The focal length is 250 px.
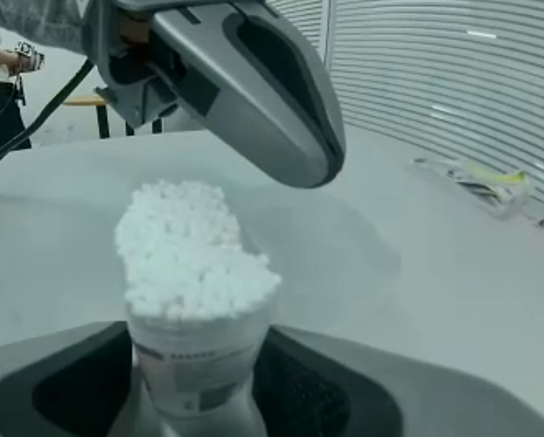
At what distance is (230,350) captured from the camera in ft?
0.260

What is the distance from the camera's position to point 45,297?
11.1cm

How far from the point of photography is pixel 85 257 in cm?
15.0

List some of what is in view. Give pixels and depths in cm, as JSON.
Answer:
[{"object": "white swab heads", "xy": [187, 245], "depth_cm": 9.0}, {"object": "cotton swab container", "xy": [192, 345], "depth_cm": 7.0}]

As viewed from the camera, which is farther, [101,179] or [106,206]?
[101,179]

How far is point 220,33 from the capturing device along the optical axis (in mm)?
94

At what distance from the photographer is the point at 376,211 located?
0.974 feet

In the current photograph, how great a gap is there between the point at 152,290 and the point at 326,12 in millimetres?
1153

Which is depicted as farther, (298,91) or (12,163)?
(12,163)

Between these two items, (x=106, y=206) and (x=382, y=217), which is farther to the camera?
(x=382, y=217)

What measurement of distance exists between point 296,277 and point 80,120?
2432mm

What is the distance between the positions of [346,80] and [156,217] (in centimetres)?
102.9

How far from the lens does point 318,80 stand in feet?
0.411

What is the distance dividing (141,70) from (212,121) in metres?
0.063

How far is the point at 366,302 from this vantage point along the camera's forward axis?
6.76 inches

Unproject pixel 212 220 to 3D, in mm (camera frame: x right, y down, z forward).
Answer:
(-24, 1, 102)

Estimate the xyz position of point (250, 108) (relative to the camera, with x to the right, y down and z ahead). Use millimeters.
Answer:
(-7, -44, 95)

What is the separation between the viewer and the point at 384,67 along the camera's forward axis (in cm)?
78.5
